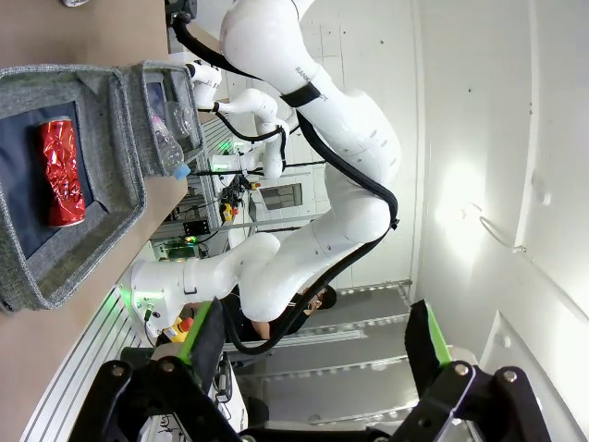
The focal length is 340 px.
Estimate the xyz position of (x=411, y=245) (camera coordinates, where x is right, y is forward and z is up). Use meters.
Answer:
(1.442, 3.949, -0.298)

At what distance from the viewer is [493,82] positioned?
2.031m

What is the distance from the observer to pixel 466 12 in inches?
83.72

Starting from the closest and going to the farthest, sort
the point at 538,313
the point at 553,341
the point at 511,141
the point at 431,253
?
the point at 553,341 → the point at 538,313 → the point at 511,141 → the point at 431,253

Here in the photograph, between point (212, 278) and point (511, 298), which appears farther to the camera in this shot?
point (511, 298)

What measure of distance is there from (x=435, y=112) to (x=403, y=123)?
1.295 feet

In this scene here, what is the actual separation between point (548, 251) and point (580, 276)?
316mm

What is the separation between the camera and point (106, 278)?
467 millimetres

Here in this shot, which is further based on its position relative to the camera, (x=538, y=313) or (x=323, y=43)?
(x=323, y=43)

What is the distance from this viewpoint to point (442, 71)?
2753 millimetres

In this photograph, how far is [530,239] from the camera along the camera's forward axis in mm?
1848

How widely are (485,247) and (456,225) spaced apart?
513mm

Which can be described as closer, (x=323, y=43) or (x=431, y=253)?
(x=323, y=43)

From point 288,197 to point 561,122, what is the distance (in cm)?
218.6

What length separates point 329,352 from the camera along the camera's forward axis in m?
3.438

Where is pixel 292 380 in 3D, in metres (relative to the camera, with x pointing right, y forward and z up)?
(-0.022, 3.153, -1.620)

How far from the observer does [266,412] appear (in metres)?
2.614

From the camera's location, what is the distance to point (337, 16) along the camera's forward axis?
292.6 cm

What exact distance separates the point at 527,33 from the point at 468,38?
29.86 inches

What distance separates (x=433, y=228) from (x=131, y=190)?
341.7cm

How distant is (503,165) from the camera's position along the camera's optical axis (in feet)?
6.845

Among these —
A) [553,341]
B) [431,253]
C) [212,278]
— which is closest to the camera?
[212,278]

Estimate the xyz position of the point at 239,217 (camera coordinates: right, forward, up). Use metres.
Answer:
(-0.382, 2.295, 0.023)
